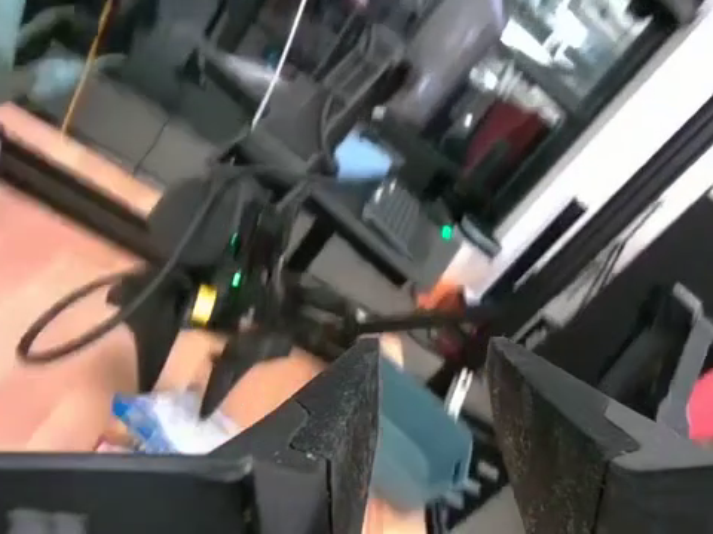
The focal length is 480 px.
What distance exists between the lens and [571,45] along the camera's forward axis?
10.451 ft

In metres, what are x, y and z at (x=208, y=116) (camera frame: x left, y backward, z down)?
(0.949, -3.177, -0.973)

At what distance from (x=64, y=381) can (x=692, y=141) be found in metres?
0.717

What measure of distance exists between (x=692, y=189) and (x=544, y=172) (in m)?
0.940

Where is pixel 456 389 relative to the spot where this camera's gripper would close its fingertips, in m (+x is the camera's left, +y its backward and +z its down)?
(-0.134, -0.604, 0.164)

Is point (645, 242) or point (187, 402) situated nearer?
point (187, 402)

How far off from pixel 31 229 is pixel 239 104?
0.645m

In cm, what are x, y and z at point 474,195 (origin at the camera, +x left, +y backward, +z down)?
(-87.9, -352.2, -53.2)

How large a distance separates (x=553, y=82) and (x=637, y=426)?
12.139 feet

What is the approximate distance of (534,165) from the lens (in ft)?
11.104

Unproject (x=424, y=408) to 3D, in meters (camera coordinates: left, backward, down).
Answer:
(-0.092, -0.644, 0.193)

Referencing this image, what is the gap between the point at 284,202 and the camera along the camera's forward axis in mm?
434

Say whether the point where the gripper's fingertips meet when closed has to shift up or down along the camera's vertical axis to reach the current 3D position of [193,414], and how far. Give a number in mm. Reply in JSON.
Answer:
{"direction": "down", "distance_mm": 114}

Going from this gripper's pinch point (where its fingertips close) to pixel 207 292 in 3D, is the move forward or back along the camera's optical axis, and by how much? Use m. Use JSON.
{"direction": "forward", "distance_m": 0.296}

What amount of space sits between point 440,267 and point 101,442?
3.013 feet

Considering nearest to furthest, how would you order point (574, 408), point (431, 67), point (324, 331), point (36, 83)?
point (574, 408) < point (36, 83) < point (324, 331) < point (431, 67)

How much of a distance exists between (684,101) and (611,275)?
1175 millimetres

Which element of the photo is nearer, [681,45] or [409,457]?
[409,457]

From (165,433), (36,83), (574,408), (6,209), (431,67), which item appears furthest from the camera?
(431,67)

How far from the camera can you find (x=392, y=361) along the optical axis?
660mm

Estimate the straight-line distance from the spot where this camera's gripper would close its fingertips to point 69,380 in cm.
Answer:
44.5

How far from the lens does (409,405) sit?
653mm

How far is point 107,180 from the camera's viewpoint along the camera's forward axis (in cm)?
71.1

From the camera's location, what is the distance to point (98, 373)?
47.3 cm

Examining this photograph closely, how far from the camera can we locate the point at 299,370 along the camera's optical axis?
664mm

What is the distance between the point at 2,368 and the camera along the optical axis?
16.49 inches
